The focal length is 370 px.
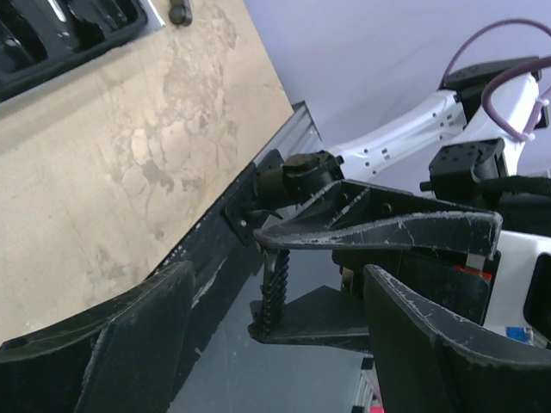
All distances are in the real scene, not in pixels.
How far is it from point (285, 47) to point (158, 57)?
0.337m

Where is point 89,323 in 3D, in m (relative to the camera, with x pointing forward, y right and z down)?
(0.086, -0.042, 0.027)

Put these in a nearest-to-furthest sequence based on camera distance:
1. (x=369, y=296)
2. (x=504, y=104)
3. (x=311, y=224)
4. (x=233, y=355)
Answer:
(x=369, y=296), (x=311, y=224), (x=504, y=104), (x=233, y=355)

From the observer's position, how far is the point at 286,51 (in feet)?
2.470

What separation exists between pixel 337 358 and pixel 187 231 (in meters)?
0.424

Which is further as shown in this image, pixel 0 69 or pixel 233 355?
pixel 233 355

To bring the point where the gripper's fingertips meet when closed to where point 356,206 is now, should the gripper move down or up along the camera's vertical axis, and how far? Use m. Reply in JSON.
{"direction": "up", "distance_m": 0.025}

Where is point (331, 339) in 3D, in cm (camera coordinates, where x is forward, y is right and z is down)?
(20.3, 3.1, 7.4)

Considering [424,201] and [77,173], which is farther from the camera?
[77,173]

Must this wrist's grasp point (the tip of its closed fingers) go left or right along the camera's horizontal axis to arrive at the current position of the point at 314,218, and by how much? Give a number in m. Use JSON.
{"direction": "right", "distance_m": 0.022}

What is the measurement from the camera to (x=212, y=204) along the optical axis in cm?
51.9

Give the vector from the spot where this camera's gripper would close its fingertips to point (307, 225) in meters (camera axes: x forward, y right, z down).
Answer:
(0.049, 0.017, -0.015)

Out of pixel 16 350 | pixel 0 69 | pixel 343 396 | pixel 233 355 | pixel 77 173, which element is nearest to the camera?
pixel 16 350

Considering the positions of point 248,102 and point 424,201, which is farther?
point 248,102

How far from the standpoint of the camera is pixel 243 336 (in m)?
0.504

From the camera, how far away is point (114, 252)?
385 mm

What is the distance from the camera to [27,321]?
31.0 centimetres

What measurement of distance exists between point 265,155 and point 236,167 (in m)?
0.087

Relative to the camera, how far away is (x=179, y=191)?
47.4 cm

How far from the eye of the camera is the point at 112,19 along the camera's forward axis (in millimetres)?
383

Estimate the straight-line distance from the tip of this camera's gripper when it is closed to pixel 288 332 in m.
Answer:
0.069

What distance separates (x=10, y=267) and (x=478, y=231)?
34.3 centimetres

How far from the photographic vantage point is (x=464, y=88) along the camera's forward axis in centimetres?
49.2

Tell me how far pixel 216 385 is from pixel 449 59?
2.122ft

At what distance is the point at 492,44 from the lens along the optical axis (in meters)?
0.603

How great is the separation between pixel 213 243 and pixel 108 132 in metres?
0.186

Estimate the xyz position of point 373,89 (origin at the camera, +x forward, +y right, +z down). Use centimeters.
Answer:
(72.9, 19.6, -23.5)
